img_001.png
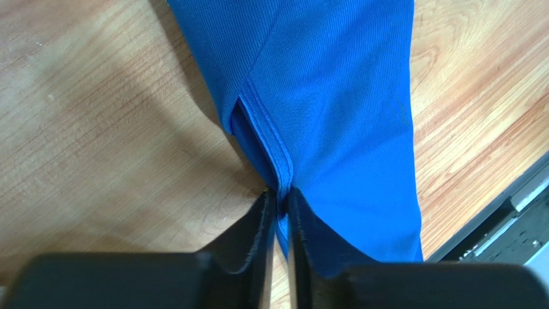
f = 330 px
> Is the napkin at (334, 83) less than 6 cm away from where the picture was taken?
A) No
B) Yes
A) No
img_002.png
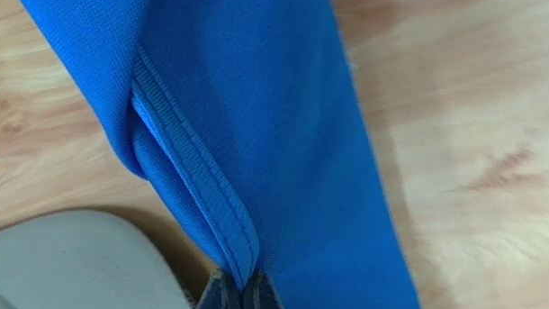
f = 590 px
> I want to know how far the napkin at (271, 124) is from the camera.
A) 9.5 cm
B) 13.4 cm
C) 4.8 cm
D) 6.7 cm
B) 13.4 cm
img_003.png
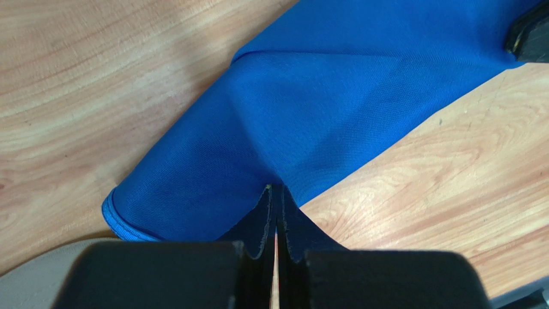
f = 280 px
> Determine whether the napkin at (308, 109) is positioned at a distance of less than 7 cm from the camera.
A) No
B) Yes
A) No
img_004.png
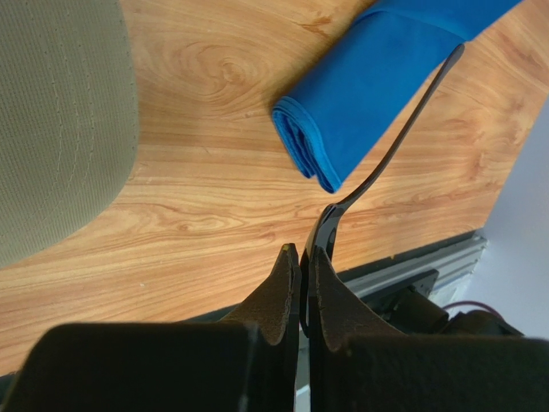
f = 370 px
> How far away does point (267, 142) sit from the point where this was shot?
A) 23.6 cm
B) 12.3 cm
A) 23.6 cm
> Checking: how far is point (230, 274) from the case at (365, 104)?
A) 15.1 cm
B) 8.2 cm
A) 15.1 cm
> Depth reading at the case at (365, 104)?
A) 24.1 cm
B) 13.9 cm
A) 24.1 cm
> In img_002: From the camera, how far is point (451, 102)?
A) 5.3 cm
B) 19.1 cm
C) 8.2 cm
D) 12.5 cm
B) 19.1 cm
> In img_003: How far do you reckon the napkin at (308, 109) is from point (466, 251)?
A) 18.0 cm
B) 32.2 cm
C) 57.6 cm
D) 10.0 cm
A) 18.0 cm
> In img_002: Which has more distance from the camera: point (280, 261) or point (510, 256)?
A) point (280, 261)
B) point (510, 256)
B) point (510, 256)
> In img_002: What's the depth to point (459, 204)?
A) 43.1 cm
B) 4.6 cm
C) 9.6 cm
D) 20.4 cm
D) 20.4 cm
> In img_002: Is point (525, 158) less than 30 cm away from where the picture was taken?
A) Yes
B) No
A) Yes
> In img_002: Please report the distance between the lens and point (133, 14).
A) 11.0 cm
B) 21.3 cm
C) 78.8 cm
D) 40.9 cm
A) 11.0 cm
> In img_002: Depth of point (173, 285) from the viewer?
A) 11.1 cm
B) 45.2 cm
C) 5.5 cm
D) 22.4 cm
D) 22.4 cm
